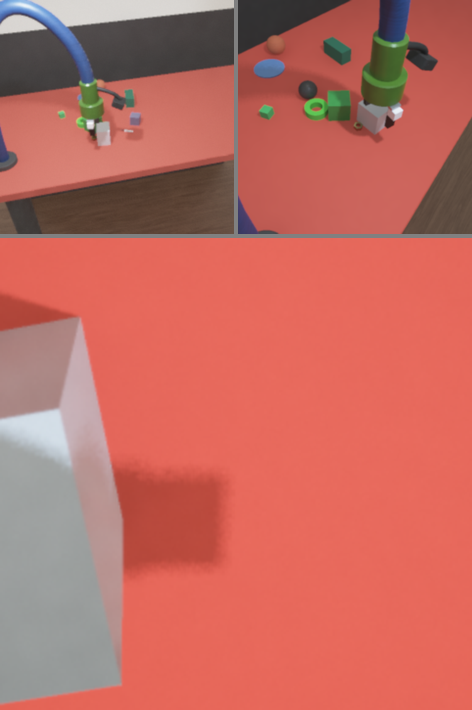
The real-world distance between the point at 151,368 and the point at 37,600 is approximately 0.066 metres.
The picture puts the point at 151,368 at a depth of 0.175 metres.
Looking through the camera, the point at 215,436 is about 0.182 metres away.
The range from the camera to the point at 37,600 is 0.124 metres.
The point at 51,534 appears at a camera distance of 0.120 metres.
